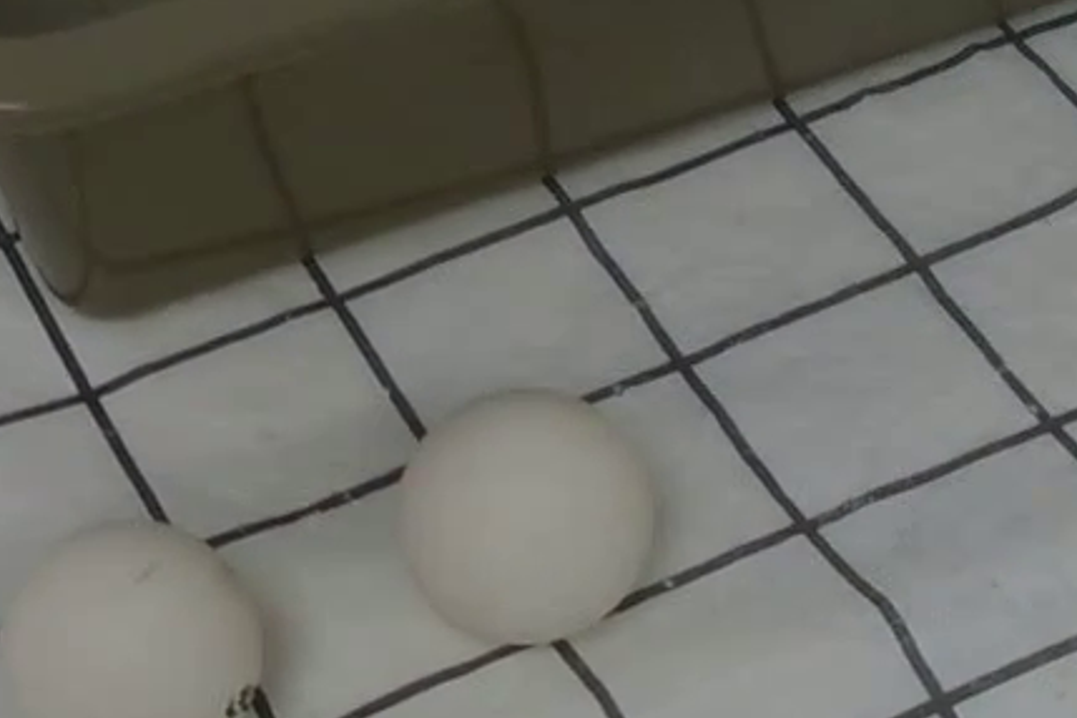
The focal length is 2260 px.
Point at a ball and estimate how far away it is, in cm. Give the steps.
Location: (523, 498)
Edges: (400, 518), (653, 518)
Span in pixels = 653 - 400 = 253 px
Real span ~ 3.9 cm
Distance from the camera = focal length * real span / span in pixels = 2260 * 3.9 / 253 = 34.8 cm
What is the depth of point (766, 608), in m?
0.37
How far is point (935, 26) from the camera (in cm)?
42.7
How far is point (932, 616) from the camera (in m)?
0.37
